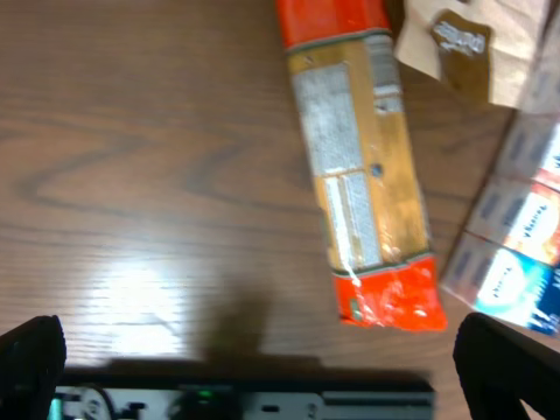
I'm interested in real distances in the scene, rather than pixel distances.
| the spot at pixel [91, 393] / the spot at pixel [58, 268] distance | 4.2 inches |
| measured depth of the spot at pixel [419, 380] | 14.2 inches |
| depth at the spot at pixel [182, 107] | 12.2 inches |
| the spot at pixel [58, 268] depth (from camera) | 12.4 inches |
